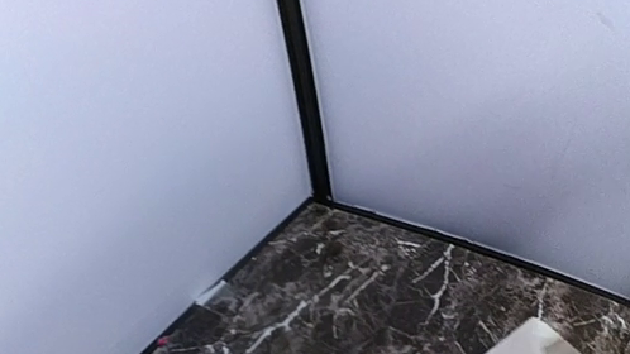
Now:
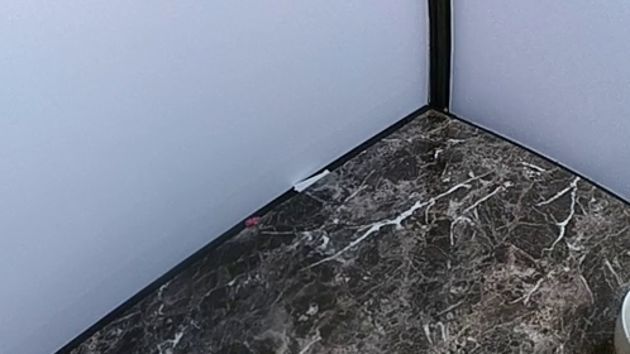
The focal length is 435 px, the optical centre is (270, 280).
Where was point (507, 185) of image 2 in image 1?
[384, 268]
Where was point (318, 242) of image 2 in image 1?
[219, 353]
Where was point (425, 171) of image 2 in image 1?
[308, 269]
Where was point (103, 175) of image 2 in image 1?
[28, 326]
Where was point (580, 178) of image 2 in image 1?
[453, 246]
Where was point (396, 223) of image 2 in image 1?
[285, 325]
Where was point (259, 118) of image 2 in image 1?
[154, 251]
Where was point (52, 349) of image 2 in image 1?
out of view
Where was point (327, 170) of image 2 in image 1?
[222, 280]
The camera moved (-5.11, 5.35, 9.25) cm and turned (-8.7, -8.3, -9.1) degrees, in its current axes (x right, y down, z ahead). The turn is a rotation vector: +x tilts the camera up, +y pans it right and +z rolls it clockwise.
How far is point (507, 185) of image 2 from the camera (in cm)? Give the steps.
Match in image 1: (384, 268)
Lens distortion: too large to triangulate
Estimated depth ≈ 54.9 cm
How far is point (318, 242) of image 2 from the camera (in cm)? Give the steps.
Match in image 1: (219, 353)
Lens distortion: small
With the camera's turn undone = (219, 353) rotated by (8.7, 8.3, 9.1) degrees = (277, 282)
Shift in x = 277 − 318 = -41 px
Pixels from centre = 277 − 270 = 7 px
Depth = (focal length × move right − pixels from centre × move ahead) ÷ shift = (435 × (-5.11) − 7 × 9.25) ÷ (-41) = (-2222.85 − 64.75) ÷ (-41) = -2287.6 ÷ (-41) = 55.8 cm
